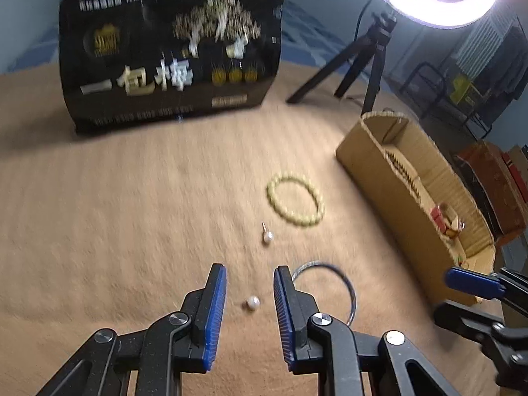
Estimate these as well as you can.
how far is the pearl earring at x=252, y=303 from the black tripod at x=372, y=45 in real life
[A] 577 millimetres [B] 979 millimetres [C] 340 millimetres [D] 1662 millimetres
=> C
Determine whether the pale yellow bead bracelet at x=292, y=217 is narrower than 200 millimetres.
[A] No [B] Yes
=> B
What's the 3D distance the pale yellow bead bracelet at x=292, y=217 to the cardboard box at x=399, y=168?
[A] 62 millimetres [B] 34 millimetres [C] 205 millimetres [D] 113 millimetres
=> C
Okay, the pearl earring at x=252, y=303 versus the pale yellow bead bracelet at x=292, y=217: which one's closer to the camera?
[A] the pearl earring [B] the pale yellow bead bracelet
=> A
